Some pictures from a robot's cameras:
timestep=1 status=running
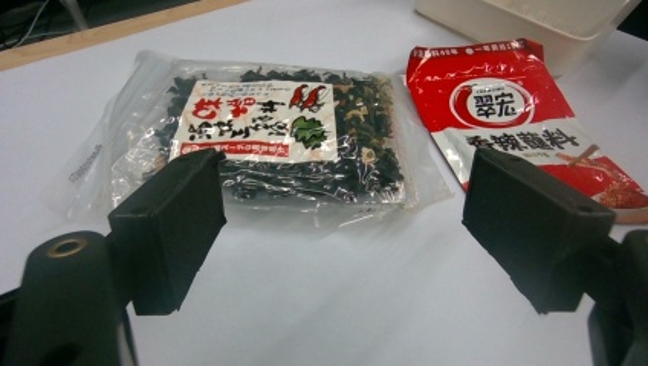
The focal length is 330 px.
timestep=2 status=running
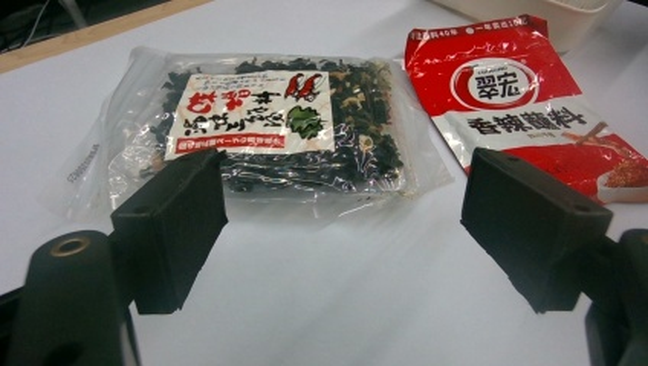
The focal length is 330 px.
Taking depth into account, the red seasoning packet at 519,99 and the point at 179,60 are 32.2 cm apart.
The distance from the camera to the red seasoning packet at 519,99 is 30.9 cm.
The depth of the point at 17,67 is 31.5 cm.
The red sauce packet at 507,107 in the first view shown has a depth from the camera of 32.5 cm.
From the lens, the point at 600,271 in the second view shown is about 6.7 cm away.
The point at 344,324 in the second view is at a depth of 18.6 cm.
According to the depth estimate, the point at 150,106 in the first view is 27.0 cm from the camera.
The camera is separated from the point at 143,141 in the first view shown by 24.3 cm.
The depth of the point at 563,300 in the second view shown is 7.6 cm.
